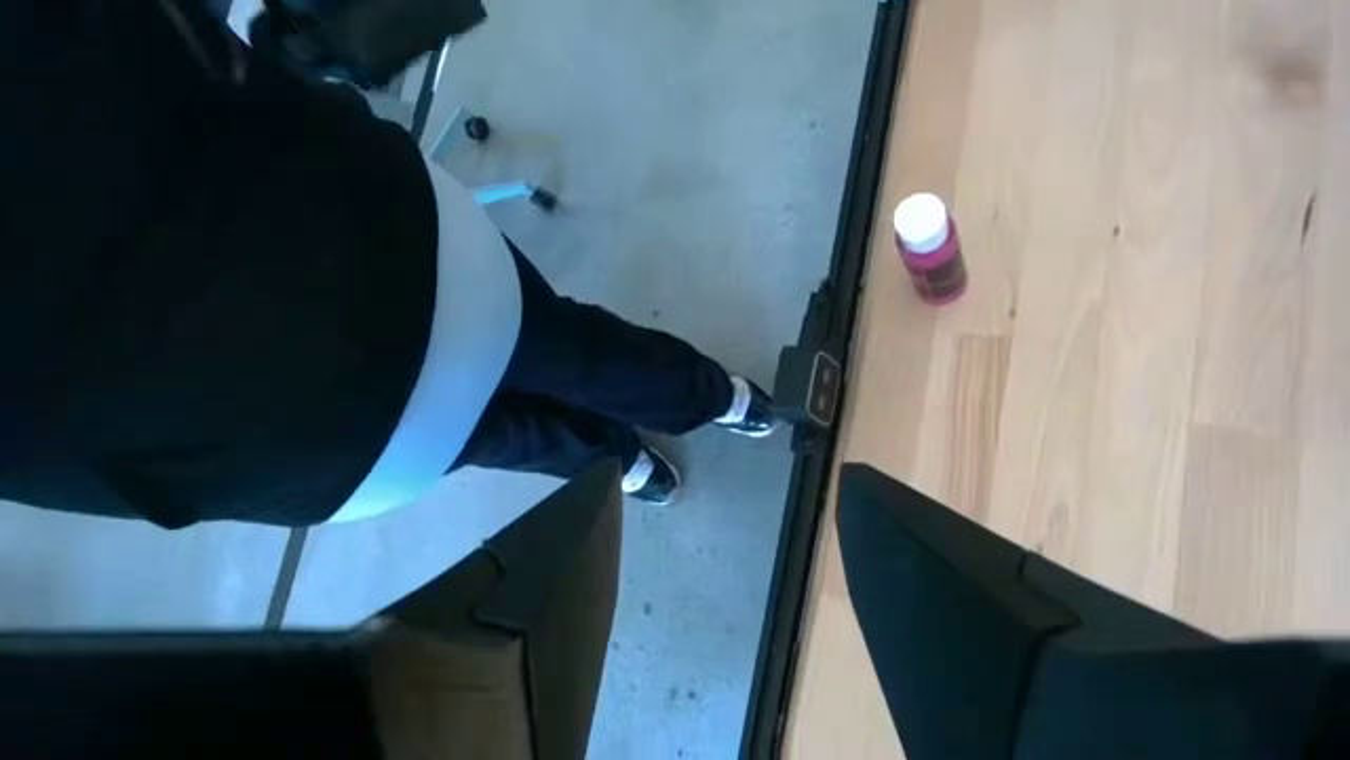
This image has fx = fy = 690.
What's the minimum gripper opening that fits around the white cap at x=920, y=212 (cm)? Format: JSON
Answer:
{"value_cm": 2.7}
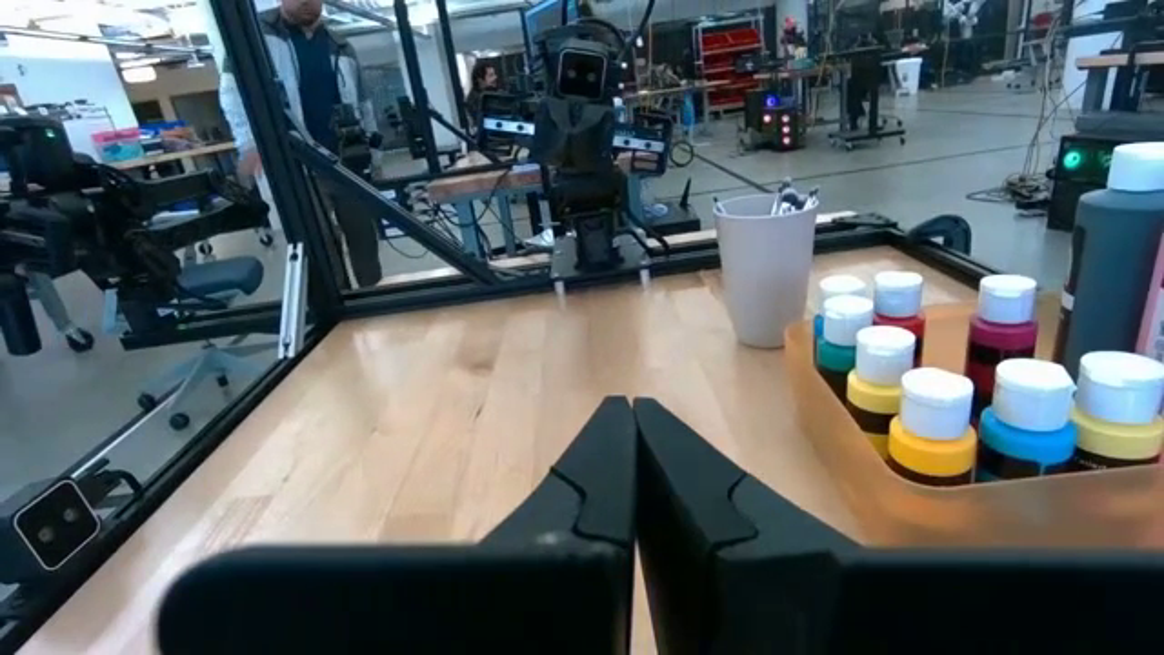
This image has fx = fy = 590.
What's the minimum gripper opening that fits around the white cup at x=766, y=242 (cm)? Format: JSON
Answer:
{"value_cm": 7.2}
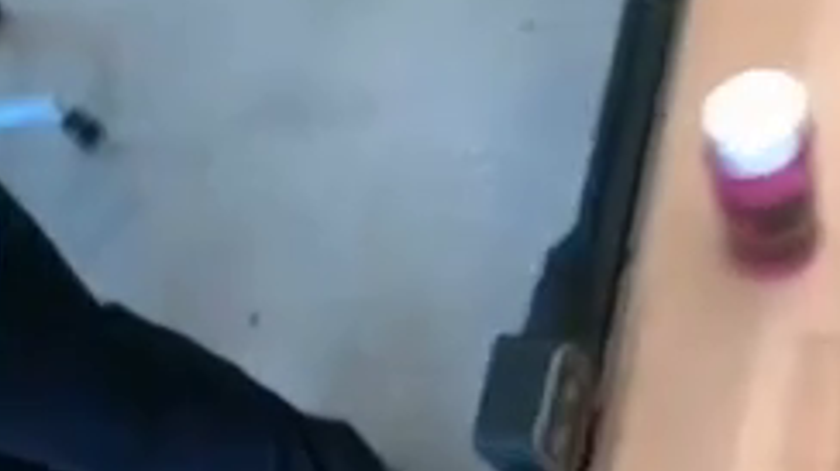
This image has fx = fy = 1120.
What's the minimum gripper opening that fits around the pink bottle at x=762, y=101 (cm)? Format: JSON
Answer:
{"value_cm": 3.1}
